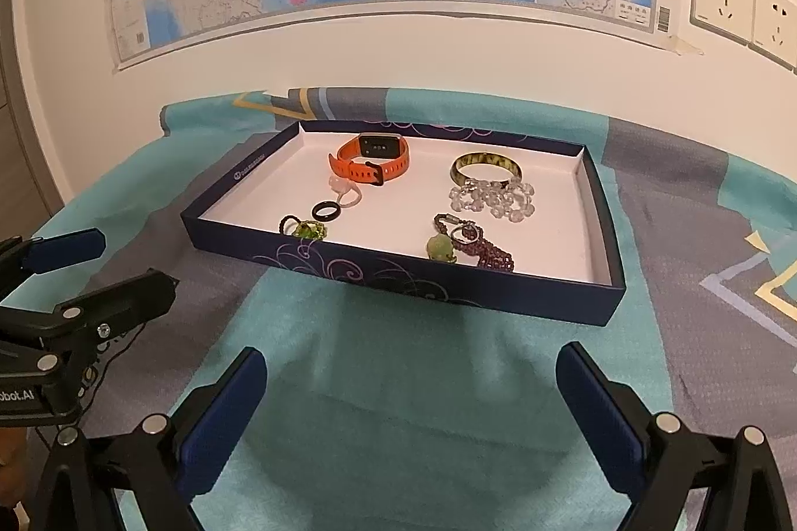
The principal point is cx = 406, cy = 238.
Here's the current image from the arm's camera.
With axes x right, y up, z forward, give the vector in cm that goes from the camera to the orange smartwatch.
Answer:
-1.9, 9.6, 32.8
